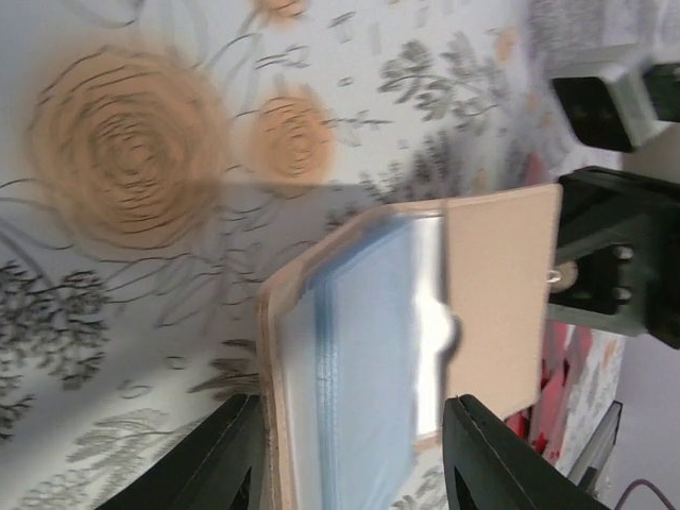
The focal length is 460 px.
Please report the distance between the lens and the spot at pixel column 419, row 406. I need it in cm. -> 15.3 cm
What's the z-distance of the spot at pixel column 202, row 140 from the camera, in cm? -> 10.2 cm
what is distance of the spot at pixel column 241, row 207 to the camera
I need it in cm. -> 11.3 cm
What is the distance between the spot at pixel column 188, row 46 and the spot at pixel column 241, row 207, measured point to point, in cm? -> 3.7 cm
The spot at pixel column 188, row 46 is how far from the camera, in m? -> 0.095 m
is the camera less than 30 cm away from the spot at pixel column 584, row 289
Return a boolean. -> true
